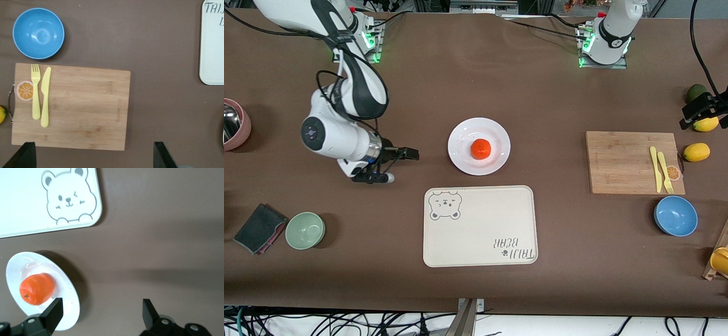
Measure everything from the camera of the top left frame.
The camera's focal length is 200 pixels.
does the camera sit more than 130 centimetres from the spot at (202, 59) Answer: no
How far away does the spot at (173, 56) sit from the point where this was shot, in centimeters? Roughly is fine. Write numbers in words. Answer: sixty centimetres
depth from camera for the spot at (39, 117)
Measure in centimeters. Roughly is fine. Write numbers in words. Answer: fifty-seven centimetres
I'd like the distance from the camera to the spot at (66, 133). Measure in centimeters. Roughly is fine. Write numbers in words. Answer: fifty-nine centimetres
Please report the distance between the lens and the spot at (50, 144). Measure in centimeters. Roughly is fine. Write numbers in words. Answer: fifty-nine centimetres
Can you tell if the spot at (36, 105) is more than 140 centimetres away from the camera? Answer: no
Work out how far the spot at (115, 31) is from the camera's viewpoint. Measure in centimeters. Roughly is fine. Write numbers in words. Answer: fifty-eight centimetres
